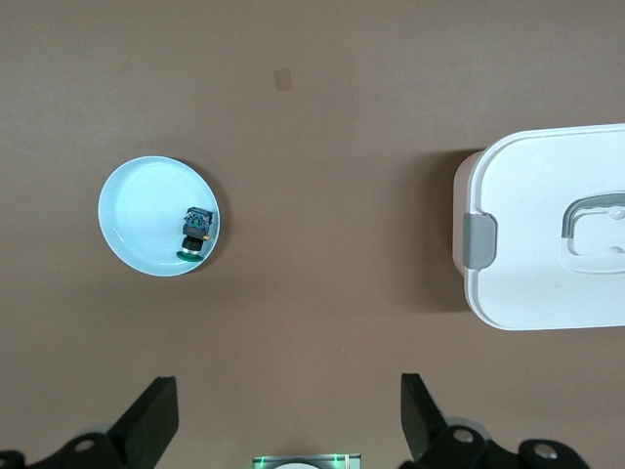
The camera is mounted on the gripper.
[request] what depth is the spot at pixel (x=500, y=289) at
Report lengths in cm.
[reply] Approx. 44.4 cm.
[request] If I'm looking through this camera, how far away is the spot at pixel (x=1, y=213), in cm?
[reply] Approx. 59.2 cm.
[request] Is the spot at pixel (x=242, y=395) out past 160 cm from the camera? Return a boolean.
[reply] False
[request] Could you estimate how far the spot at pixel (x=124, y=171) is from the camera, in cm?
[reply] Approx. 56.4 cm.
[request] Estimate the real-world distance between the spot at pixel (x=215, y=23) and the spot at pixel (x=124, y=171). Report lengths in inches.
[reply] Approx. 9.9 in.
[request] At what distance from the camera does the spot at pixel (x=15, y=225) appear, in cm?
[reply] Approx. 59.6 cm.
